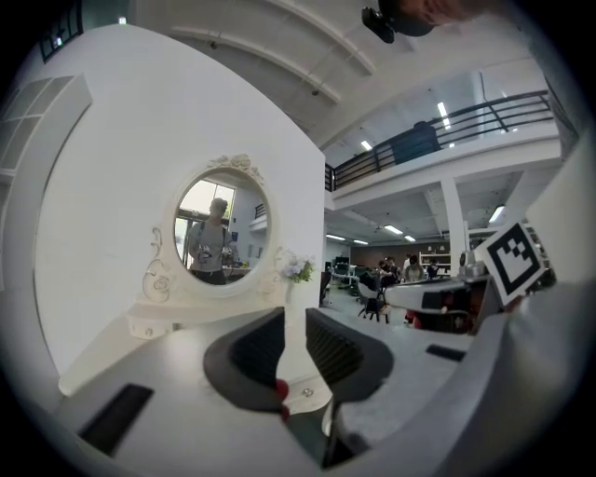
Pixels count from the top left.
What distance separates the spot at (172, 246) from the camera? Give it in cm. Close to 45.5 centimeters.
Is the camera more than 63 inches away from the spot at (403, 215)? Yep.
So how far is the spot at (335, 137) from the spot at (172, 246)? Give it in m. About 4.767 meters, straight-line.
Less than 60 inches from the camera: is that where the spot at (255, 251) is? Yep.
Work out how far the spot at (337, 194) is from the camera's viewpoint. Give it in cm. It's about 320.5 centimeters away.
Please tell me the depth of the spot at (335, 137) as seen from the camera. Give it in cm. 367.5 centimeters from the camera.
